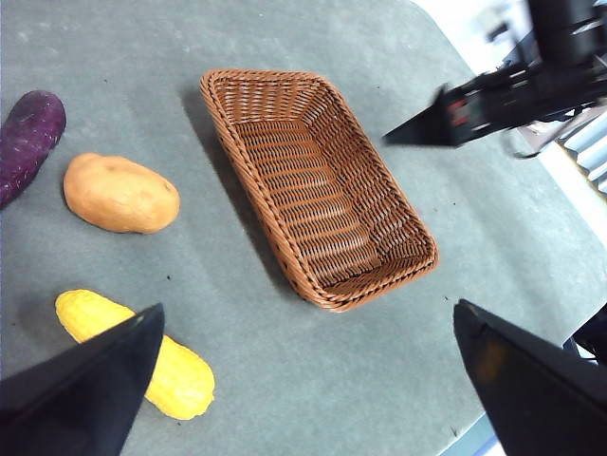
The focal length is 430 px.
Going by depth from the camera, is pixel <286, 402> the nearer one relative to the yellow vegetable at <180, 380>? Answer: No
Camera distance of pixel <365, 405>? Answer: Approximately 41.6 cm
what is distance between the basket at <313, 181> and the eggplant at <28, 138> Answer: Approximately 29.4 cm
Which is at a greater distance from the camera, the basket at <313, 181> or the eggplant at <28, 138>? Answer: The basket
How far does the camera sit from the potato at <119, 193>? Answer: Approximately 35.2 cm
